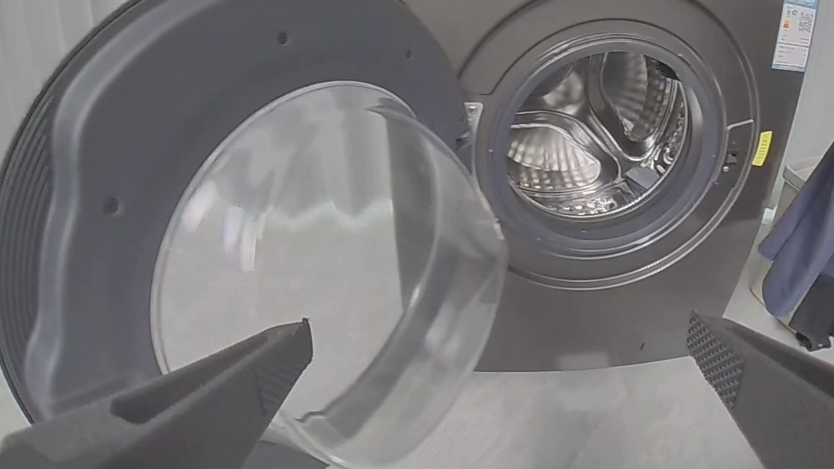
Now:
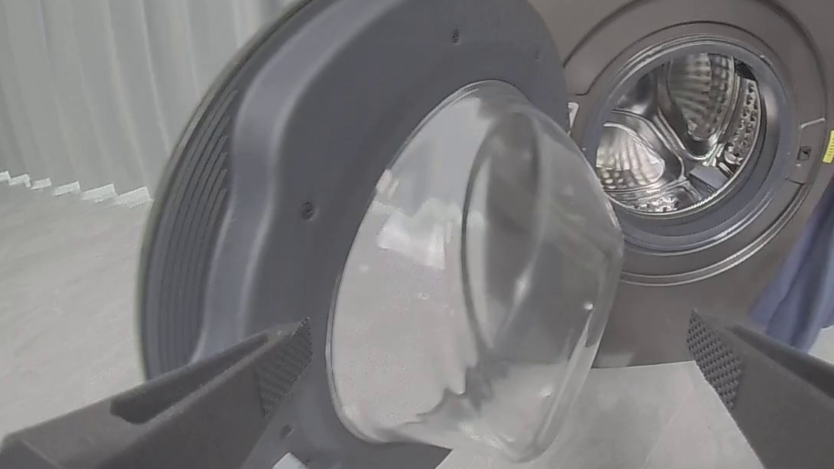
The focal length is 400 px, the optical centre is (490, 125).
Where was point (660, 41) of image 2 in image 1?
[568, 38]
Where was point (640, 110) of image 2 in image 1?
[572, 110]
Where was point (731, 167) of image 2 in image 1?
[665, 168]
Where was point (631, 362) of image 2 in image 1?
[560, 366]
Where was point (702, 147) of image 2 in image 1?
[639, 148]
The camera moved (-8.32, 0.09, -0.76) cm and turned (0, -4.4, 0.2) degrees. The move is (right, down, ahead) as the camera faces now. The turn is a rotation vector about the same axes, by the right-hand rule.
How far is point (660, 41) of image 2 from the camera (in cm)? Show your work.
In image 1: (568, 38)
Lens distortion: too large to triangulate
Depth: about 47.7 cm
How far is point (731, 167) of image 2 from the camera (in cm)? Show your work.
In image 1: (665, 168)
Lens distortion: too large to triangulate
Depth: about 65.9 cm
